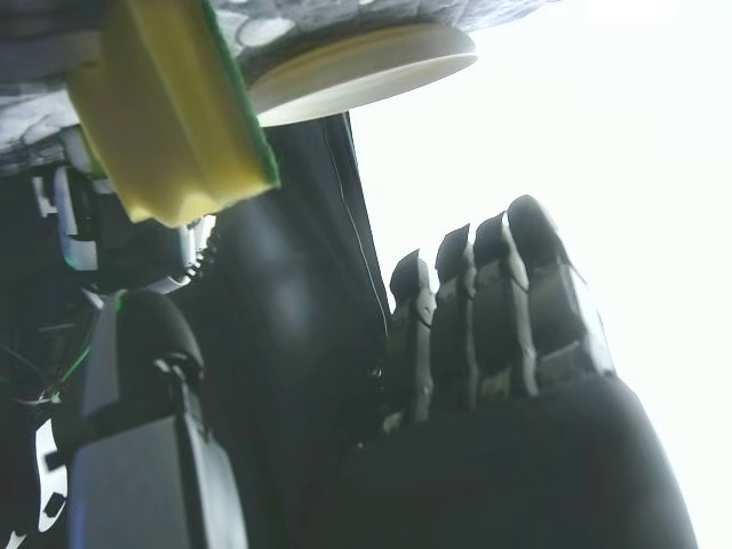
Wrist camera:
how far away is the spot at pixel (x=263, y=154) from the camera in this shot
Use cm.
13.4 centimeters
